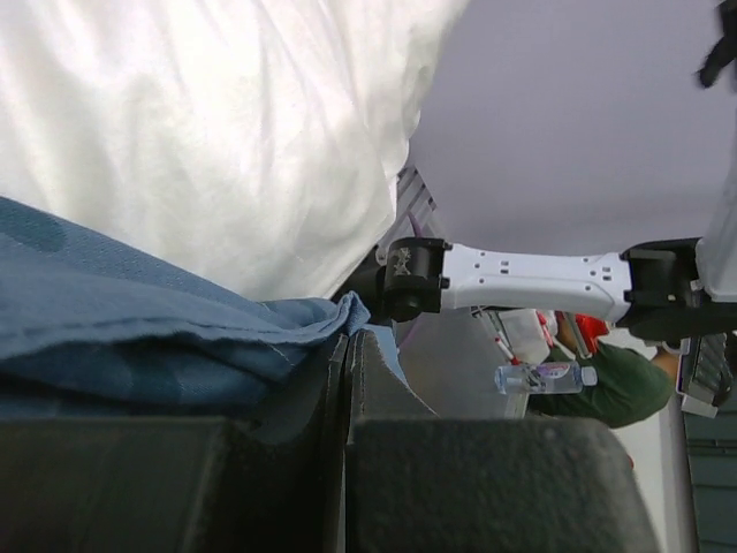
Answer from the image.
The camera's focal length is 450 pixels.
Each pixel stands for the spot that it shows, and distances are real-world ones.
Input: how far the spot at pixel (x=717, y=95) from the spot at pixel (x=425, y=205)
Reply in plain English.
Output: About 43.2 cm, straight-line.
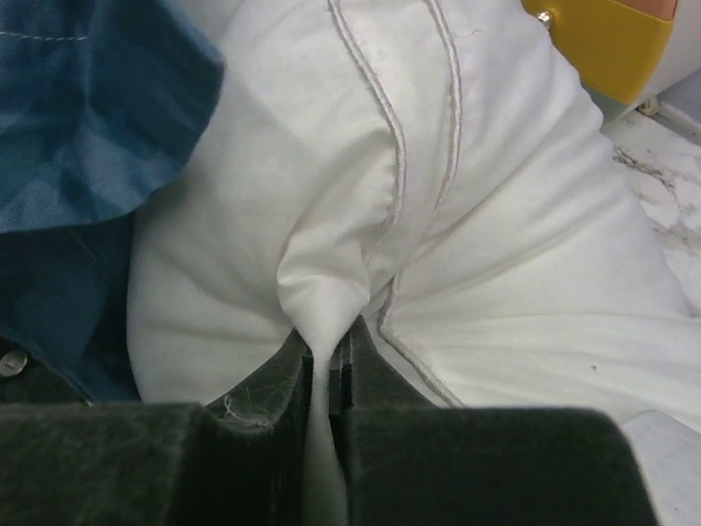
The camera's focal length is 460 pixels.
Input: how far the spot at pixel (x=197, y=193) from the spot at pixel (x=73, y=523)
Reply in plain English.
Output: About 13.3 cm, straight-line.
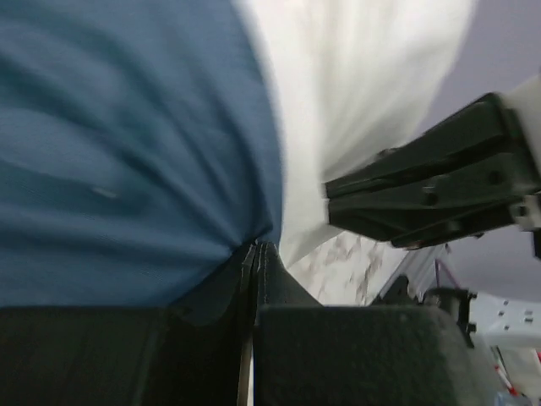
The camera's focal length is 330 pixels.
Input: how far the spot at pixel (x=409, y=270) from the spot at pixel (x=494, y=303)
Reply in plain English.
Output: About 21.5 cm, straight-line.
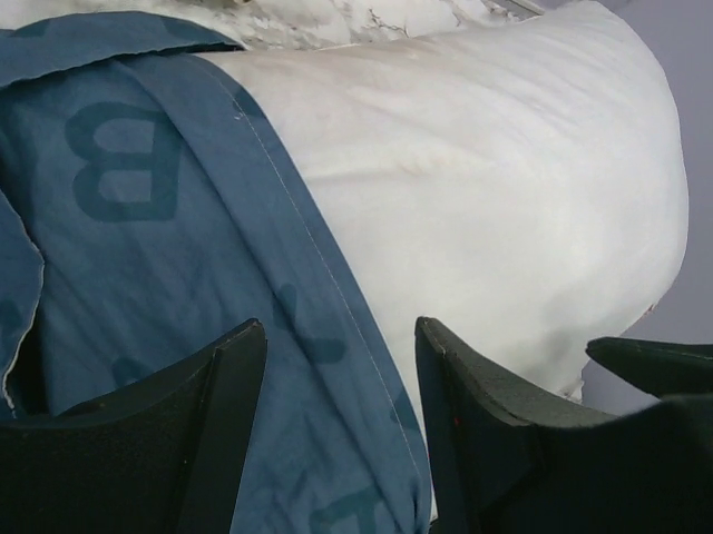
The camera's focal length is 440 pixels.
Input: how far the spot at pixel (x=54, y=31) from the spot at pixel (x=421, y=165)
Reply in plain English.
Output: About 17.9 cm, straight-line.
